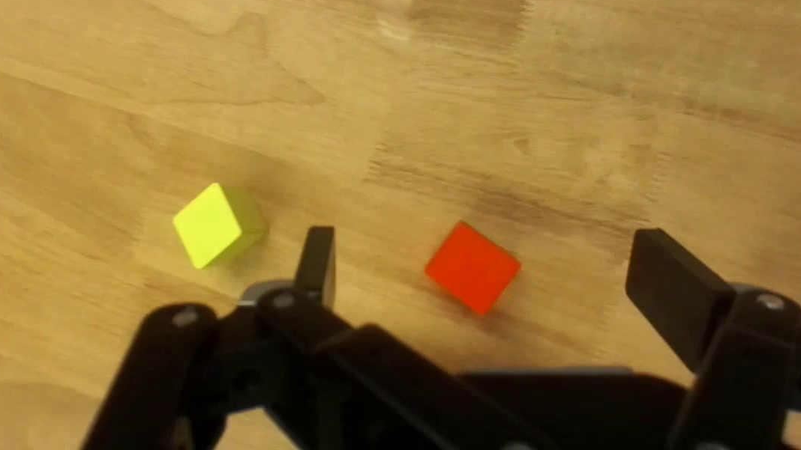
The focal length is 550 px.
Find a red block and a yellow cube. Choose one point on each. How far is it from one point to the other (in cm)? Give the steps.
Red block: at (474, 267), depth: about 24.1 cm
Yellow cube: at (220, 226), depth: about 25.6 cm
Offset in the image plane: about 11.6 cm
Depth offset = 25.6 - 24.1 = 1.5 cm
Straight-line distance = sqrt(offset in the image plane^2 + depth offset^2) = sqrt(11.6^2 + 1.5^2) = 11.7 cm
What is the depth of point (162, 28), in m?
0.30
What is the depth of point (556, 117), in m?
0.27
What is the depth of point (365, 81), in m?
0.28
